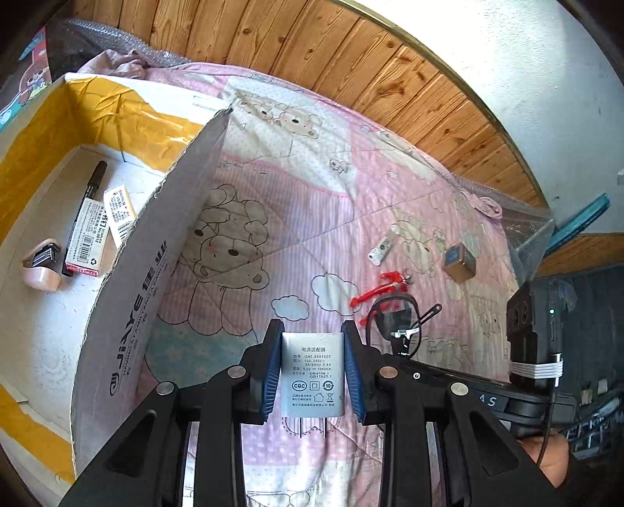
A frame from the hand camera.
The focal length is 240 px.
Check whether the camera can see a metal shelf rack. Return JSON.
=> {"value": false}
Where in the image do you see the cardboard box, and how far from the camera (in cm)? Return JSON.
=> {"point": [183, 187], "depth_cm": 13}
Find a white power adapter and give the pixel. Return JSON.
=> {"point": [313, 384]}
